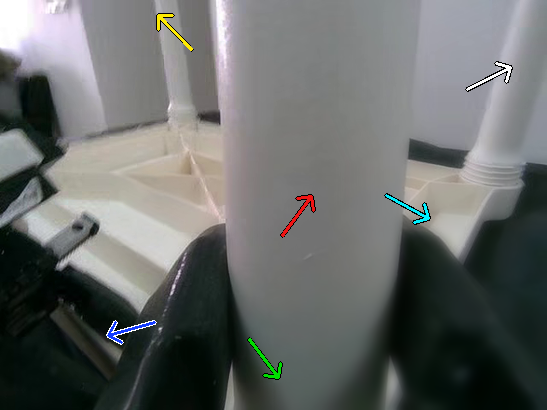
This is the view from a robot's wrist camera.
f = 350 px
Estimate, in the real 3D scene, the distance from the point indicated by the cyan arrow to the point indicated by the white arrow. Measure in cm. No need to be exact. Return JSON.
{"result_cm": 15}

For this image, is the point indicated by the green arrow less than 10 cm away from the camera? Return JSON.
{"result": true}

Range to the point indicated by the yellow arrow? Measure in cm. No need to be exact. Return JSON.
{"result_cm": 55}

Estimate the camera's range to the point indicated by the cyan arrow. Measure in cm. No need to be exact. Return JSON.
{"result_cm": 33}

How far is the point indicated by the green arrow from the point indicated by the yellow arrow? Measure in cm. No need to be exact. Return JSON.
{"result_cm": 62}

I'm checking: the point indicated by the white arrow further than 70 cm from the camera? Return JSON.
{"result": false}

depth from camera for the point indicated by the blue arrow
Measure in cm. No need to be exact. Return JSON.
{"result_cm": 18}

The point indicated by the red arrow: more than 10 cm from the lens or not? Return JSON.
{"result": false}

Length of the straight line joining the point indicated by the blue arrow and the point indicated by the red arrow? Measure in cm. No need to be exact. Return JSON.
{"result_cm": 18}

